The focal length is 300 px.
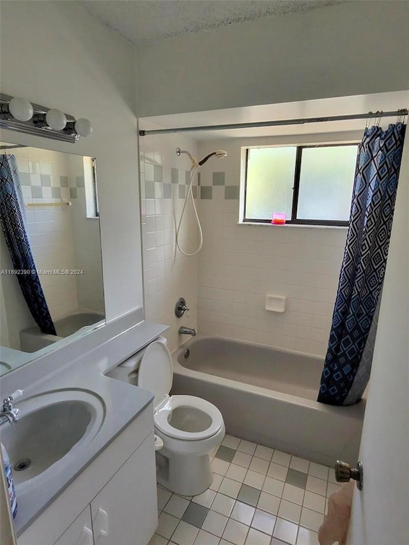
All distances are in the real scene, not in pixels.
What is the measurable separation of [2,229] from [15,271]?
0.60ft

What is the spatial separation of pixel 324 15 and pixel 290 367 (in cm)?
246

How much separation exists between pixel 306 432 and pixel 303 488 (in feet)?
1.03

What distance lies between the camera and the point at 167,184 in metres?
2.31

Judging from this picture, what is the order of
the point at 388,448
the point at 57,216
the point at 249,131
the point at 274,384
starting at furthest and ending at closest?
the point at 274,384, the point at 249,131, the point at 57,216, the point at 388,448

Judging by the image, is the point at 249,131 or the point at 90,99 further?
the point at 249,131

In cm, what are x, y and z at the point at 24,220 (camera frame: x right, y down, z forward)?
(-78, -22, 132)

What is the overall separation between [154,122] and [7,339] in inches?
61.1

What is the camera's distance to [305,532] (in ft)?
5.26

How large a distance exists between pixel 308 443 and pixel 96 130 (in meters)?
2.32

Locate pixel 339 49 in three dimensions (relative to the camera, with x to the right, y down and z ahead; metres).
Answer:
(0.63, -1.03, 1.41)

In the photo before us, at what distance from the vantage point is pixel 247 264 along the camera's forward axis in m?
2.79

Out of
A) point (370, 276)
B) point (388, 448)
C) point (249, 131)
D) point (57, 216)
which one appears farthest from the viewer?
point (249, 131)

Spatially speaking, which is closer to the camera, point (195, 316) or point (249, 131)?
point (249, 131)

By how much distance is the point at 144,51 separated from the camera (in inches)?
69.9

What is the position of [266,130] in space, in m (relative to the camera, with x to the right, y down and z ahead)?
(0.46, -1.04, 2.23)

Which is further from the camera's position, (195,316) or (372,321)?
(195,316)

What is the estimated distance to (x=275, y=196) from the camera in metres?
2.73

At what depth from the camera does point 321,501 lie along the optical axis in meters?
1.78

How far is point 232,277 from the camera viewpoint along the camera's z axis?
2.87 metres

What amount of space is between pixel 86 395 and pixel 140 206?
3.93 ft

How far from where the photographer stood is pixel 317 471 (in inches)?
78.1

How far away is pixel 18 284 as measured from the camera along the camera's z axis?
4.37 ft
